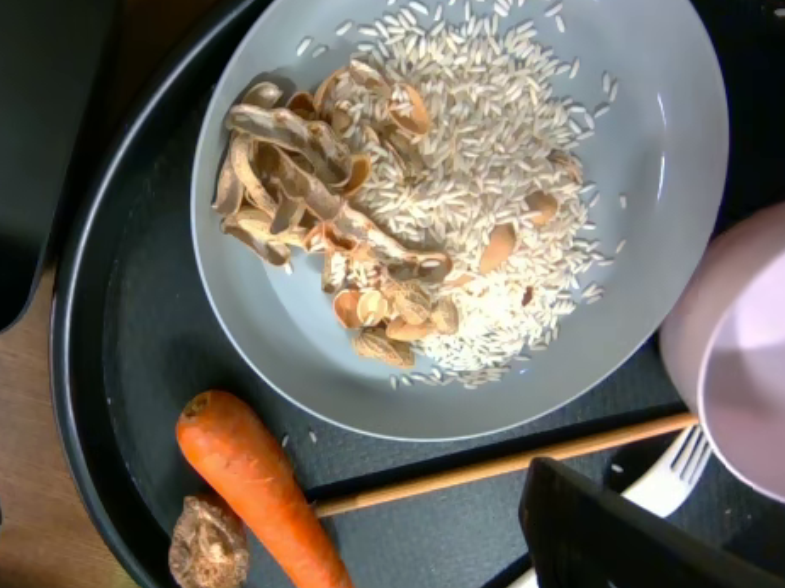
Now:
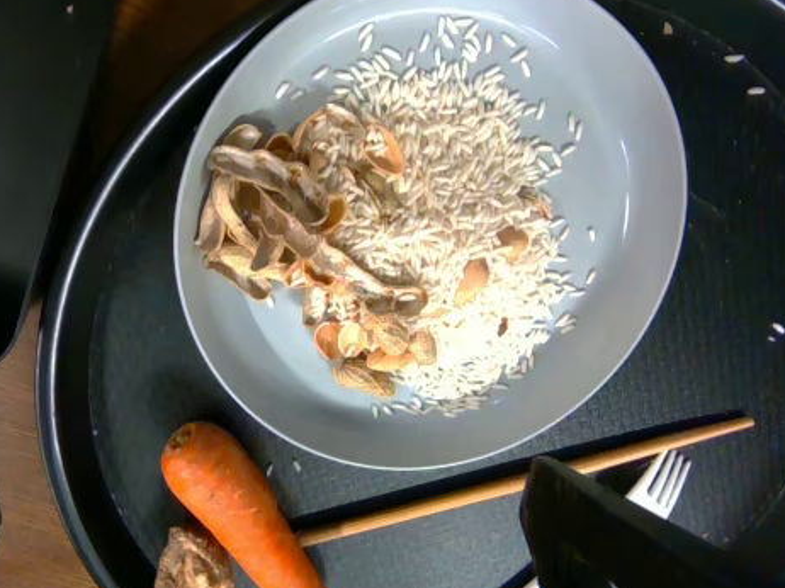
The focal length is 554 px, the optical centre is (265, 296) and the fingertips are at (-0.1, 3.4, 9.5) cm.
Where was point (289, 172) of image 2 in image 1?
[310, 132]
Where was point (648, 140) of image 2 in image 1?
[688, 100]
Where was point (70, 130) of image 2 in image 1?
[83, 89]
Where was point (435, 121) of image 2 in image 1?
[463, 80]
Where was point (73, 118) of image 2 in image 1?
[87, 76]
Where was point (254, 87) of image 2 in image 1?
[274, 43]
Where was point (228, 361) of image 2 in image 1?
[245, 328]
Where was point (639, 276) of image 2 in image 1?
[672, 245]
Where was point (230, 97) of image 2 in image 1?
[249, 54]
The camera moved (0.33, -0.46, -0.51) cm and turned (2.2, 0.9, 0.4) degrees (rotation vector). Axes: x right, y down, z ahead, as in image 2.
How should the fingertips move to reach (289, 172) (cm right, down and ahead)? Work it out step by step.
Match in image 1: (310, 132)
Lens distortion: small
Corrected for the turn = (310, 132) rotated by (-2.2, -0.9, -0.4) degrees = (300, 155)
Shift in y = 155 - 172 = -17 px
Pixels from centre = 155 - 296 = -141 px
Depth = (focal length * move down - pixels from centre * move ahead) / shift = (554 * (-0.46) - (-141) * (-0.51)) / (-17) = (-254.84 - 71.91) / (-17) = -326.75 / (-17) = 19.2 cm
Right of the camera = (x - centre x) * depth / focal length = (289 - 265) * 19.2 / 554 = 0.8 cm
Down from the camera = (y - centre y) * depth / focal length = (172 - 296) * 19.2 / 554 = -4.3 cm
From the fingertips = (right, down, depth) - fingertips = (0.8, -4.3, 19.2) - (-0.1, 3.4, 9.5) = (0.9, -7.7, 9.7) cm
Between the fingers? no
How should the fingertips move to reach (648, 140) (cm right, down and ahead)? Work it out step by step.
Match in image 1: (688, 100)
Lens distortion: small
Corrected for the turn = (688, 100) rotated by (-2.2, -0.9, -0.4) degrees = (668, 123)
Shift in x = 668 - 648 = 20 px
Pixels from centre = 668 - 265 = 403 px
Depth = (focal length * move right - pixels from centre * move ahead) / shift = (554 * 0.33 - 403 * (-0.51)) / 20 = (182.82 - (-205.53)) / 20 = 388.35 / 20 = 19.4 cm
Right of the camera ≈ 13.6 cm
Down from the camera ≈ -5.5 cm
From the fingertips = (right, down, depth) - fingertips = (13.6, -5.5, 19.4) - (-0.1, 3.4, 9.5) = (13.7, -8.9, 9.9) cm
Between the fingers? no
